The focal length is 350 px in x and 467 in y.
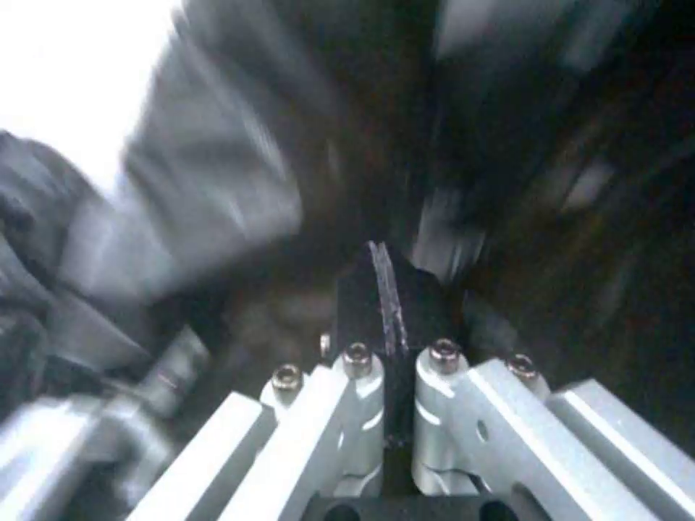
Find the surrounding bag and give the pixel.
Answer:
[217, 195]

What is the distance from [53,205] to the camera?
47.0 centimetres

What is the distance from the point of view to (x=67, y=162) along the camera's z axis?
50.2cm

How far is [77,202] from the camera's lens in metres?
0.490

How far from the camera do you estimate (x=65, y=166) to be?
1.629 ft

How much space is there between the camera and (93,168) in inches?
20.33
